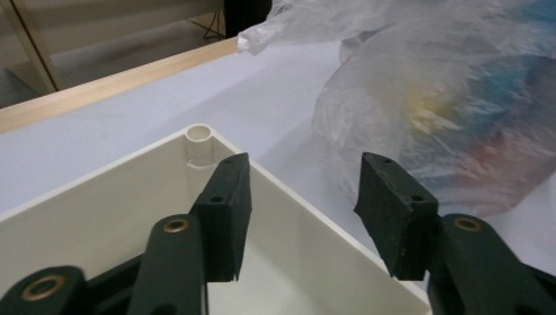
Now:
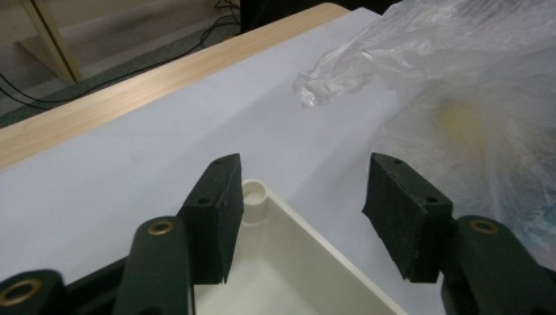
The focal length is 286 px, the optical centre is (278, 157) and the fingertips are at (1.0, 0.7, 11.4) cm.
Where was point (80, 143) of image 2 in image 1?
[52, 124]
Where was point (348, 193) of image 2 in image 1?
[305, 162]
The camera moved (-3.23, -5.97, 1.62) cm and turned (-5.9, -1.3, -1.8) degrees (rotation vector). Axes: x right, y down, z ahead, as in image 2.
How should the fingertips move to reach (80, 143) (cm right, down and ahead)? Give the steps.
In image 1: (52, 124)
Lens distortion: small
With the camera's turn undone = (52, 124) rotated by (5.9, 1.3, 1.8) degrees = (60, 87)
Parallax in y = 87 - 143 = -56 px
Pixels from centre = 87 - 157 = -70 px
Depth = (focal length * move down - pixels from centre * move ahead) / parallax = (286 * (-5.97) - (-70) * 1.62) / (-56) = (-1707.42 - (-113.4)) / (-56) = -1594.02 / (-56) = 28.5 cm
Right of the camera ~ -20.0 cm
Down from the camera ~ -1.4 cm
Offset = (right, down, depth) - fingertips = (-20.0, -1.4, 28.5) - (1.0, 0.7, 11.4) = (-21.0, -2.1, 17.1) cm
Between the fingers? no
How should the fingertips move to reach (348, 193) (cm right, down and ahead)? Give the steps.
In image 1: (305, 162)
Lens distortion: small
With the camera's turn undone = (305, 162) rotated by (5.9, 1.3, 1.8) degrees = (312, 133)
Parallax in y = 133 - 193 = -60 px
Pixels from centre = 133 - 157 = -24 px
Depth = (focal length * move down - pixels from centre * move ahead) / parallax = (286 * (-5.97) - (-24) * 1.62) / (-60) = (-1707.42 - (-38.88)) / (-60) = -1668.54 / (-60) = 27.8 cm
Right of the camera = (x - centre x) * depth / focal length = (348 - 278) * 27.8 / 286 = 6.8 cm
Down from the camera = (y - centre y) * depth / focal length = (193 - 157) * 27.8 / 286 = 3.5 cm
Offset = (right, down, depth) - fingertips = (6.8, 3.5, 27.8) - (1.0, 0.7, 11.4) = (5.8, 2.8, 16.4) cm
Between the fingers? no
